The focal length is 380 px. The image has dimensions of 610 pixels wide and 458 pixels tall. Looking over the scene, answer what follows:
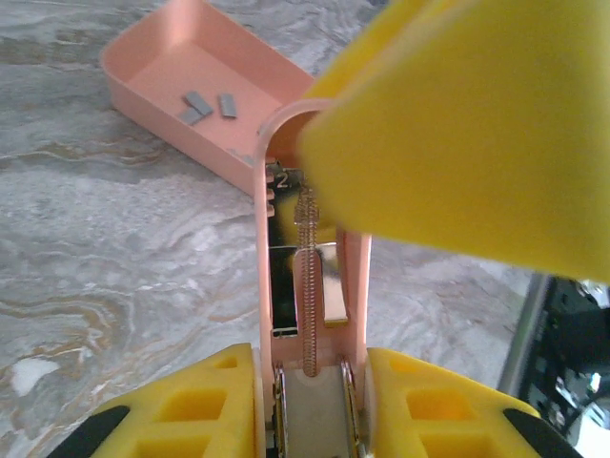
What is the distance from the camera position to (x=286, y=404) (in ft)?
0.257

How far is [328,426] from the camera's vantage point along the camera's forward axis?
0.261 feet

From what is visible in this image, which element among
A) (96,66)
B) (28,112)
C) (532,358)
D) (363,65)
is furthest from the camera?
(532,358)

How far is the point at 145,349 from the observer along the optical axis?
242 mm

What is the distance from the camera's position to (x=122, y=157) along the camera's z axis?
289 millimetres

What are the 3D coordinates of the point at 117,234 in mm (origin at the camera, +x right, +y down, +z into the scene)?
(-136, 3, 264)

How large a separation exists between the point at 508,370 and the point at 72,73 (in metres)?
0.476

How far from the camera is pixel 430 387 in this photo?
69mm

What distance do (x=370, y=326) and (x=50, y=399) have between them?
22.8 cm

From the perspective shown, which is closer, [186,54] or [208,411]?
[208,411]

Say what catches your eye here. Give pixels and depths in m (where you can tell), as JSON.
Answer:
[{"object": "stapler", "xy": [310, 239], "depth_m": 0.076}, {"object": "salmon tray", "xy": [143, 91]}]

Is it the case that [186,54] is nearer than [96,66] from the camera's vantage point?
No

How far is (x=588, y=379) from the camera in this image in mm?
406

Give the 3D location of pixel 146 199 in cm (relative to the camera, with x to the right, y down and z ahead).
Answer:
(-12.4, -2.3, 28.3)

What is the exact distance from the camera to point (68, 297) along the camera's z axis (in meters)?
0.235

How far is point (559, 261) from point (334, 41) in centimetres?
49.3

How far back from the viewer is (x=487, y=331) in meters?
0.377

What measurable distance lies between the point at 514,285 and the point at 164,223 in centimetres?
37.8
